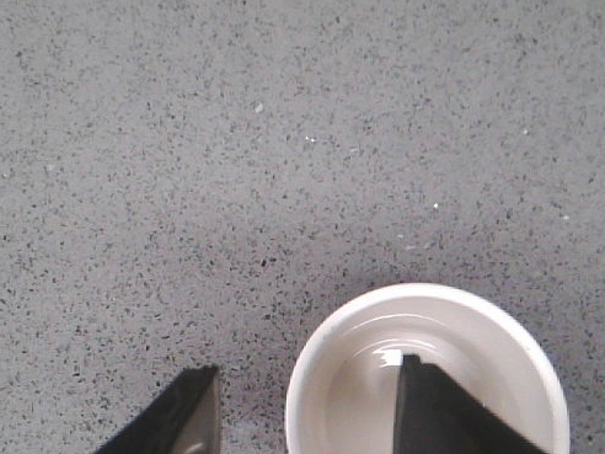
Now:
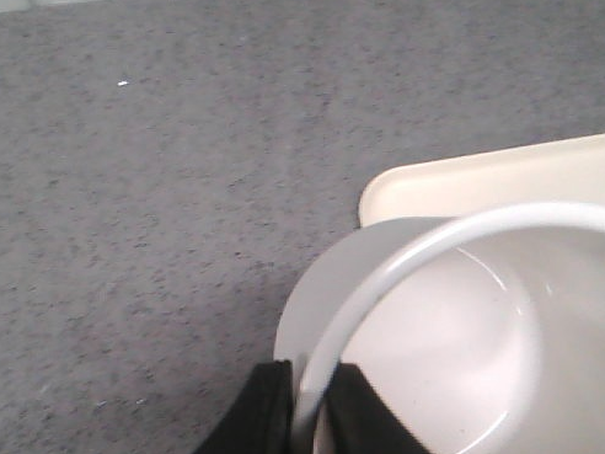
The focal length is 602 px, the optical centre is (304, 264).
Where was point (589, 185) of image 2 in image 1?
out of view
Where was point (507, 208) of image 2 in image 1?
out of view
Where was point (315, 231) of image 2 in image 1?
[601, 14]
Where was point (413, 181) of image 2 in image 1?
out of view
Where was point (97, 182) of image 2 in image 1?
out of view
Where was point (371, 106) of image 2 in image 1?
out of view
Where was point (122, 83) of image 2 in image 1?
out of view
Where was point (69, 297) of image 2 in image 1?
[298, 22]
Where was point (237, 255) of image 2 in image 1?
[497, 19]
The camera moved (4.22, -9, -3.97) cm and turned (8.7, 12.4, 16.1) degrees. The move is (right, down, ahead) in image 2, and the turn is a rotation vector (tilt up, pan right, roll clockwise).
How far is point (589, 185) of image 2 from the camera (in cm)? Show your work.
Match in image 1: out of view, so can't triangulate
Estimated depth ~ 43.2 cm
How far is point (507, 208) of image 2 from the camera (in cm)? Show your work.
Match in image 1: out of view, so can't triangulate
Estimated depth ~ 10.8 cm
